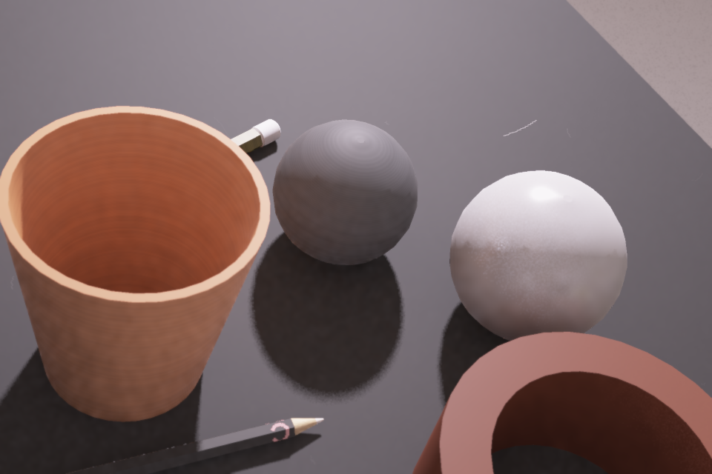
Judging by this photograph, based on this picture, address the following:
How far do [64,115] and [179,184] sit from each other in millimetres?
117

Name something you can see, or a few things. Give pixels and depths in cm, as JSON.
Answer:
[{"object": "ball", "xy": [538, 255], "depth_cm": 37.2}]

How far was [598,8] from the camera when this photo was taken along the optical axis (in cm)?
213.3

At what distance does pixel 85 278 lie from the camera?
37.8 centimetres

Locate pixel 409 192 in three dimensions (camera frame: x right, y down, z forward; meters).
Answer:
(0.020, -0.017, 0.399)

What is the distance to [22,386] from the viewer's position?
1.183 feet

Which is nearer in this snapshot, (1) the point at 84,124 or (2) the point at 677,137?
(1) the point at 84,124

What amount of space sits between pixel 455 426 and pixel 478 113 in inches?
8.57

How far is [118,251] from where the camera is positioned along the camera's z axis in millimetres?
378

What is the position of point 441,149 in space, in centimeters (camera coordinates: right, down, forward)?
(3.9, -4.0, 48.6)

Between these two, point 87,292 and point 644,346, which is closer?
point 87,292

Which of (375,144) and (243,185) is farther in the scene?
(375,144)

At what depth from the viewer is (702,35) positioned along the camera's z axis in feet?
7.040

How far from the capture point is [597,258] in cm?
37.6

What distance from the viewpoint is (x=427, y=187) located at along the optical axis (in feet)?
1.533

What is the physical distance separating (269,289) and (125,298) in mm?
122

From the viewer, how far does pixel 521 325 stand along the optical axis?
384 millimetres
